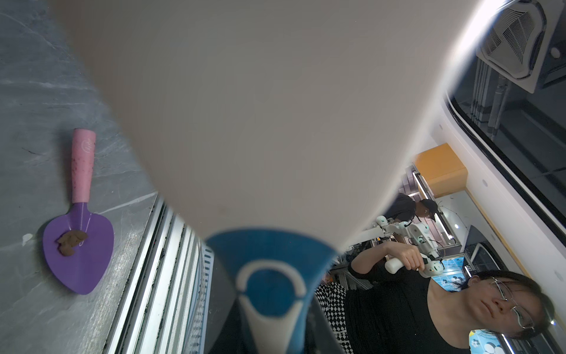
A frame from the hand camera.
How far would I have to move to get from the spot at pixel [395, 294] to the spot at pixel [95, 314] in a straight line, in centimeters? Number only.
94.9
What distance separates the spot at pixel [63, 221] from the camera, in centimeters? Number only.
26.2
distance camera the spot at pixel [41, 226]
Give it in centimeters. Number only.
24.7
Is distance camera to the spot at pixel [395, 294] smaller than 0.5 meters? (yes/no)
no
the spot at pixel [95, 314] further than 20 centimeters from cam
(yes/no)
yes
